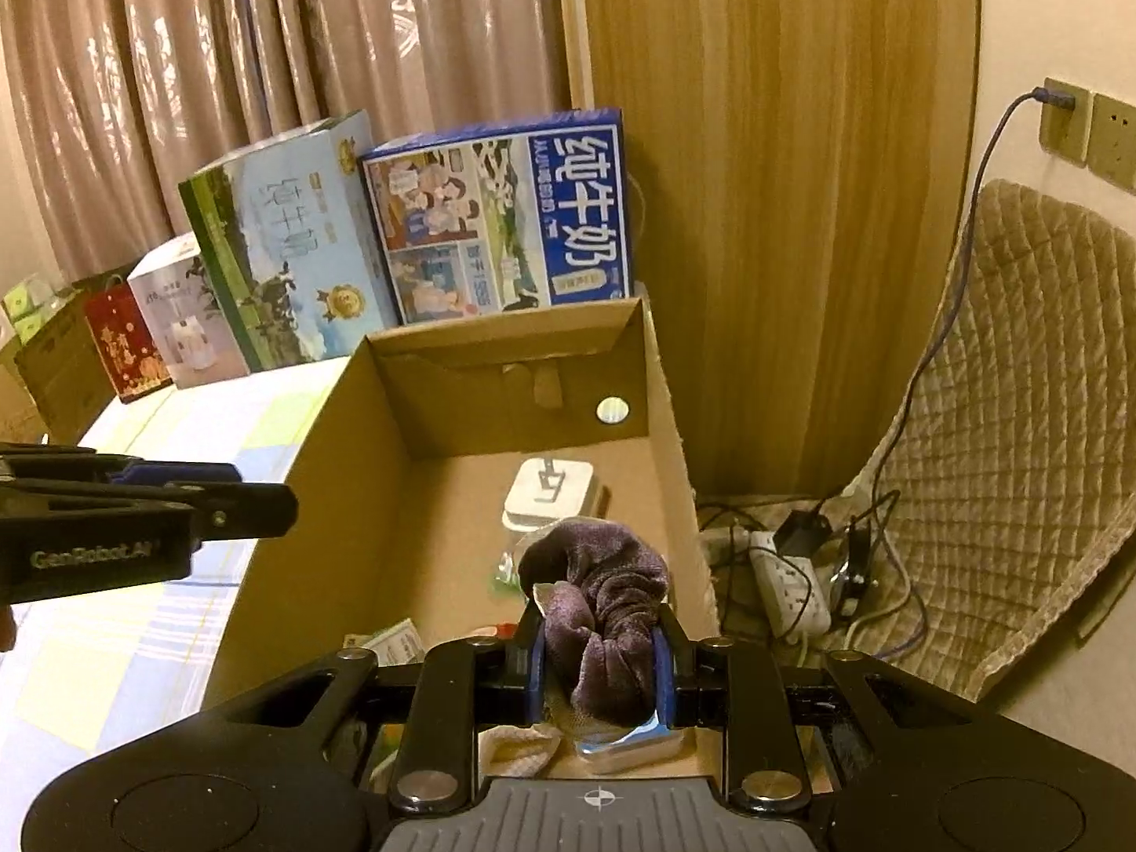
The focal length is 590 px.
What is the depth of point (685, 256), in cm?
70.9
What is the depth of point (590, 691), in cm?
11.6
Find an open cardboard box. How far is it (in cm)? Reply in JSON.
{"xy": [326, 497], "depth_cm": 34.0}
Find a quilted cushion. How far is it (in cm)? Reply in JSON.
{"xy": [1056, 420], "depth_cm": 46.2}
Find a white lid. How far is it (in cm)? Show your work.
Pixel: (548, 491)
Endpoints: (507, 494), (595, 494)
Span in the image = 595 - 507 = 88 px
Real span: about 6.3 cm
Distance = focal length * real span / span in the image = 590 * 6.3 / 88 = 42.2 cm
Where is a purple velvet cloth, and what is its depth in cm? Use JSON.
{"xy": [609, 600], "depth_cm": 13.4}
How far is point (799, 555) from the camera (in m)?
0.728
